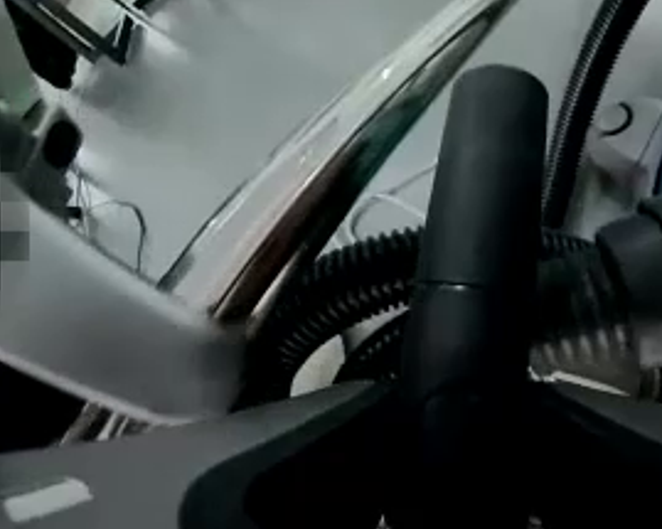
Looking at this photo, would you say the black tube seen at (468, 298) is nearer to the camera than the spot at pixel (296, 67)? Yep.
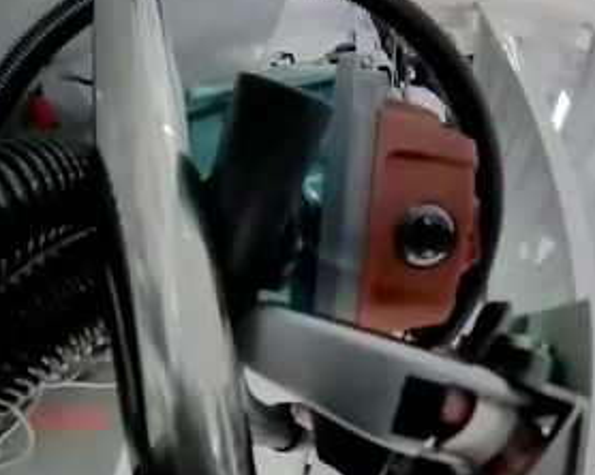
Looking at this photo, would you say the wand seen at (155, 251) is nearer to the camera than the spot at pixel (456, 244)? Yep.
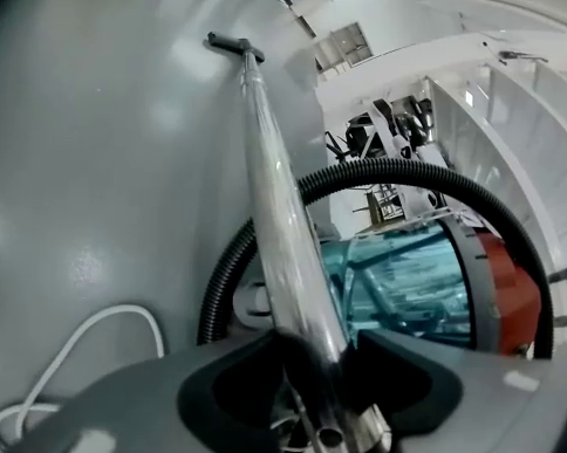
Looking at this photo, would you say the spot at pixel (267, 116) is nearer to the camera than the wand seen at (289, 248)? Nope.
